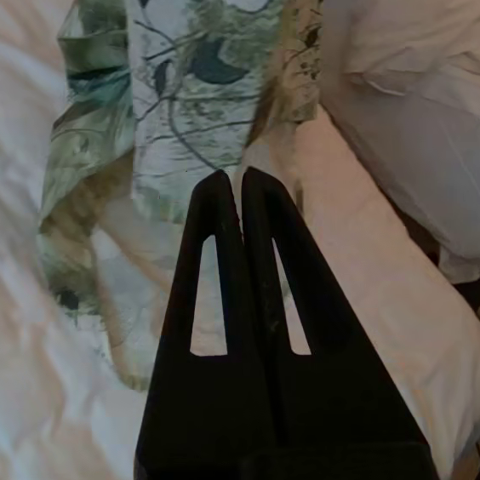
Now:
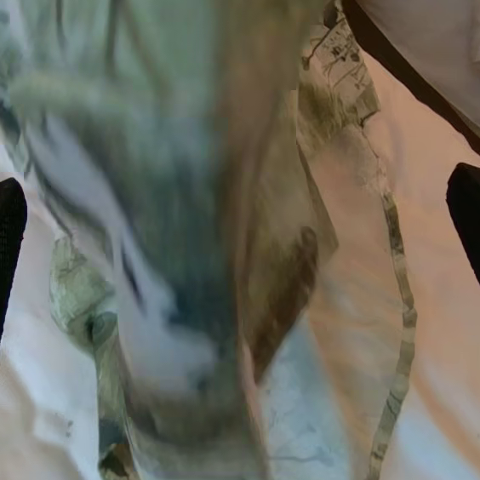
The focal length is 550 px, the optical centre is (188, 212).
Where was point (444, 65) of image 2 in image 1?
[323, 73]
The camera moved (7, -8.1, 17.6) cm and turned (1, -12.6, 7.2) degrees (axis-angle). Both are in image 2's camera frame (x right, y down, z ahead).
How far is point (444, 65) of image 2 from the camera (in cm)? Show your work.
Match in image 1: (323, 73)
Lens distortion: small
With the camera's turn undone = (323, 73) rotated by (-1, 12.6, -7.2) degrees = (439, 48)
Shift in y = 48 - 65 = -17 px
Pixels from centre = 48 - 212 = -164 px
Depth = (focal length * move down - pixels from centre * move ahead) / shift = (550 * (-8.1) - (-164) * 17.6) / (-17) = (-4455 - (-2886.4)) / (-17) = -1568.6 / (-17) = 92.3 cm
